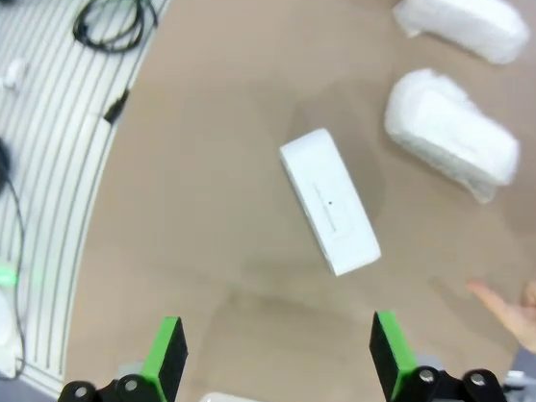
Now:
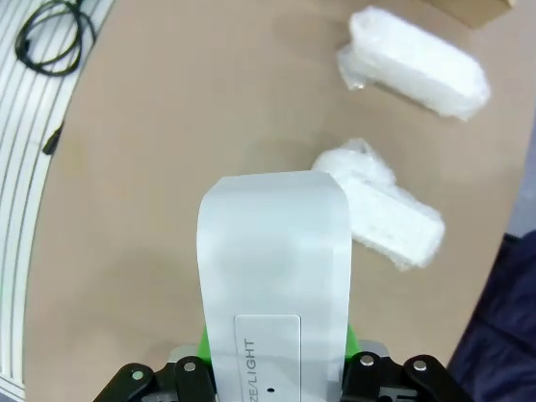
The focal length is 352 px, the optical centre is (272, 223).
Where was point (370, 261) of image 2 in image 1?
[448, 196]
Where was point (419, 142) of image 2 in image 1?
[474, 85]
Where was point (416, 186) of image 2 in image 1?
hidden
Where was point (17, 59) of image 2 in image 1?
[75, 40]
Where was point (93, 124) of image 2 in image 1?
[168, 70]
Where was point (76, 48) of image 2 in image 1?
[137, 26]
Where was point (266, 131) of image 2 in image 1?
[338, 72]
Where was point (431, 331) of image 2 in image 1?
[511, 274]
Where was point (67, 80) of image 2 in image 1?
[128, 55]
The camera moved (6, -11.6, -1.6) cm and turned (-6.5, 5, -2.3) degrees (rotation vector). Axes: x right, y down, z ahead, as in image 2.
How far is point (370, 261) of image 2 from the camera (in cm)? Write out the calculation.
Match in image 1: (448, 196)
Lens distortion: too large to triangulate
Depth: about 41.6 cm
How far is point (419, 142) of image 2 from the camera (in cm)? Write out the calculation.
Match in image 1: (474, 85)
Lens distortion: too large to triangulate
Depth: about 40.1 cm
